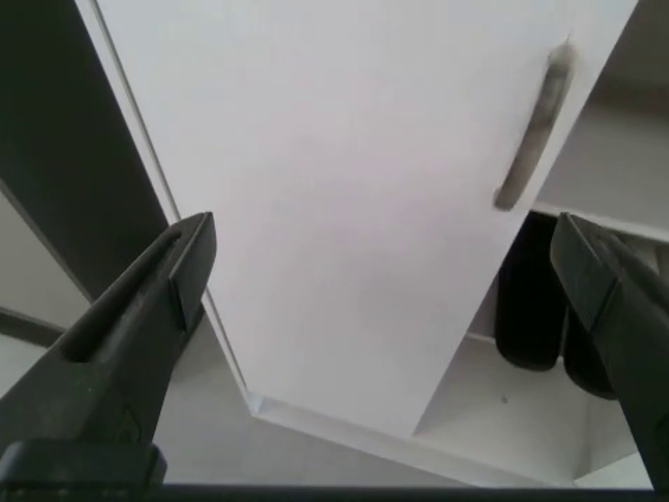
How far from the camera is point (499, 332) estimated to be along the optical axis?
1.799 ft

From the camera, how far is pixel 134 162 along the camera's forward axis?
67.5cm

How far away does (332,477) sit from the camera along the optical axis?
78.1 centimetres

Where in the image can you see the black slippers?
(534, 314)

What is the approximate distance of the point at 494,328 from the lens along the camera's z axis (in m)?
0.572

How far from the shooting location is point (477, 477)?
0.669 meters

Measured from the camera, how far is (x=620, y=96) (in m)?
0.481
